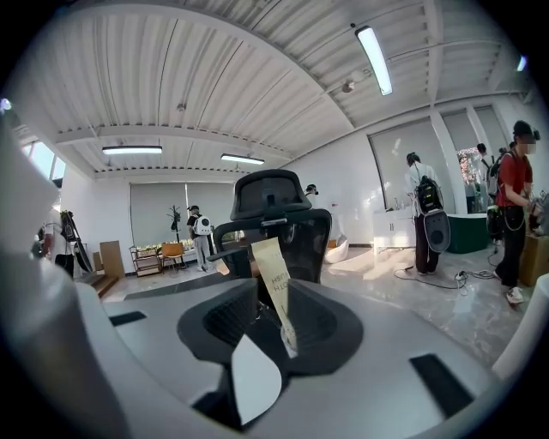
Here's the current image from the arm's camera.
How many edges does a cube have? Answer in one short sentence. A cube has twelve edges.
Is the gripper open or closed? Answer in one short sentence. The gripper looks mostly closed.
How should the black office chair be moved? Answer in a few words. Push it gently by the backrest.
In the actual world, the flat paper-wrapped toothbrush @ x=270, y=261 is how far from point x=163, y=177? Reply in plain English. The 3D distance between the flat paper-wrapped toothbrush @ x=270, y=261 and point x=163, y=177 comes to 4.47 metres.
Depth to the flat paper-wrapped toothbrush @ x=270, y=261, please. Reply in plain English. The distance between the lens and the flat paper-wrapped toothbrush @ x=270, y=261 is 0.15 metres.
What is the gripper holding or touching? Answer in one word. Packet
